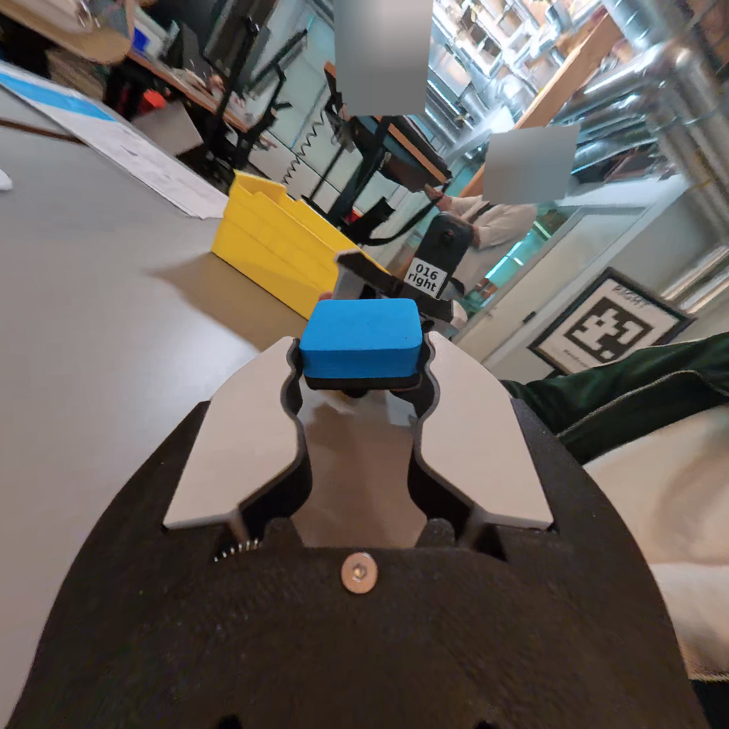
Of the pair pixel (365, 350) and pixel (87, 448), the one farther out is pixel (87, 448).
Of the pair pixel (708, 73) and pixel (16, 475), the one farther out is pixel (708, 73).
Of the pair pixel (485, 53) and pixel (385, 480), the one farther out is pixel (485, 53).
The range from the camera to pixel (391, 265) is 4261 millimetres.
